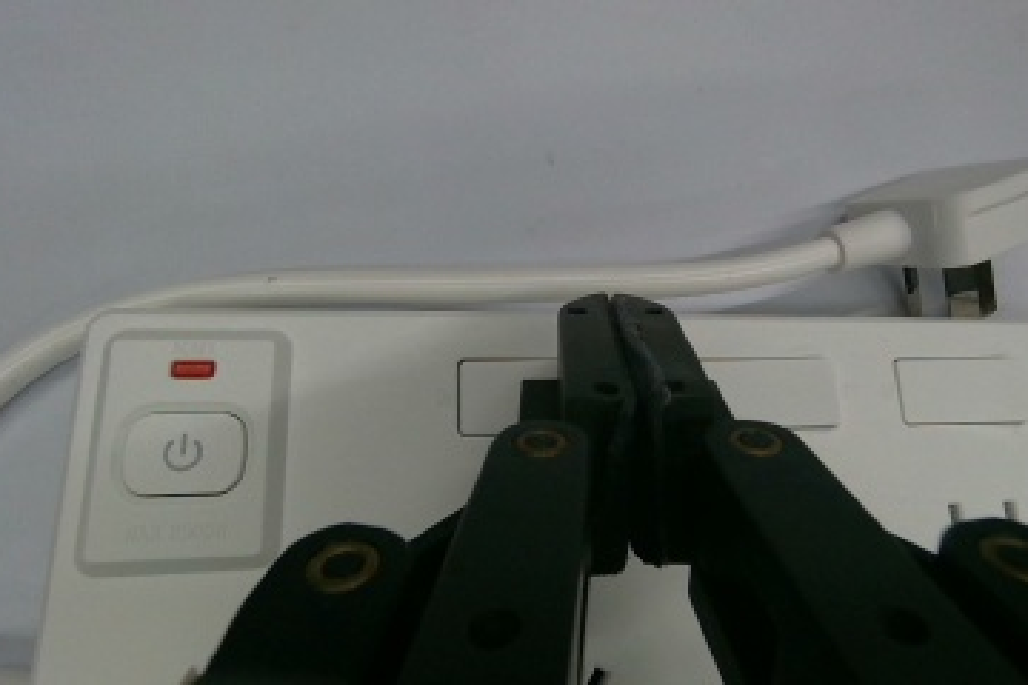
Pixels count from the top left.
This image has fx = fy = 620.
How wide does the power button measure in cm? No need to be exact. 2 cm
